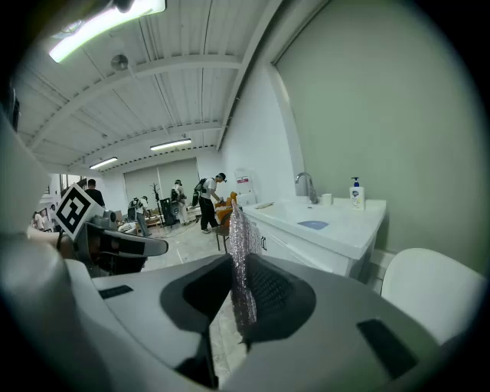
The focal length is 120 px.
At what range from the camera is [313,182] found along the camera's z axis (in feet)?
3.456

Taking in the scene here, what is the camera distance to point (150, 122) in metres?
2.005

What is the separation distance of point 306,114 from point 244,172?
1.325m

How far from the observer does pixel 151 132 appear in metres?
2.322

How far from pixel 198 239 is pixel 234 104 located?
3.094 m

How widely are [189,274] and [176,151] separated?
467.7cm

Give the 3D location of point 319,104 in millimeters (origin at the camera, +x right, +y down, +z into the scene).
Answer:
(691, -823, 757)

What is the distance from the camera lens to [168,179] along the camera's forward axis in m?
3.753

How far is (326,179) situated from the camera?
35.64 inches

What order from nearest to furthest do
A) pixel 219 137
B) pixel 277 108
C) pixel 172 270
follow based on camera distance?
pixel 172 270
pixel 277 108
pixel 219 137

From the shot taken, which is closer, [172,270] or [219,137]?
[172,270]

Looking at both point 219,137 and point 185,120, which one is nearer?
point 185,120

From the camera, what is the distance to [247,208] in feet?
3.686

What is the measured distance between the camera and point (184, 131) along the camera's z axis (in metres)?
2.592

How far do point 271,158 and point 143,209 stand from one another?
3.958m

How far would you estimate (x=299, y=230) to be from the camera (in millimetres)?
489

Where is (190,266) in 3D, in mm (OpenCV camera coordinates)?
(-39, 53, 76)
